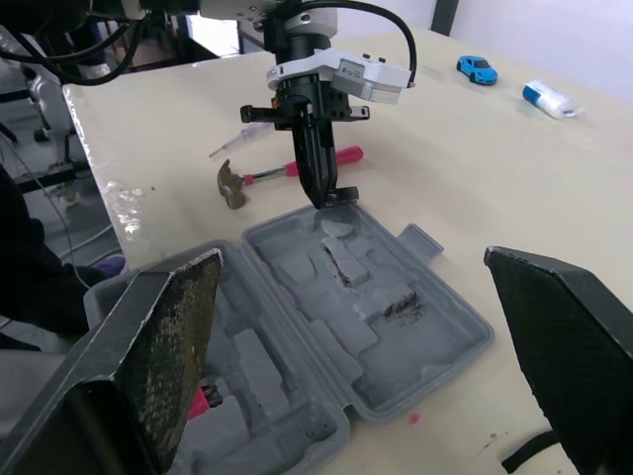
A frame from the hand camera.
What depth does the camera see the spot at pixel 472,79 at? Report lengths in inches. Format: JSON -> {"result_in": 26.4}
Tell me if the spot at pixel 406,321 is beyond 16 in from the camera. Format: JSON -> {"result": false}
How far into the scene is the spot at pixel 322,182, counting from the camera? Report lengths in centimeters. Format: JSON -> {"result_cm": 33.0}
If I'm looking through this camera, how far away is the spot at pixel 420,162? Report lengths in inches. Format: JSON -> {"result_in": 18.7}
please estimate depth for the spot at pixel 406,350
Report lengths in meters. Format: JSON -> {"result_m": 0.282}
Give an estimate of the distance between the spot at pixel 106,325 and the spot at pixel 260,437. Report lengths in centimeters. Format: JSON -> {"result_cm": 20.6}
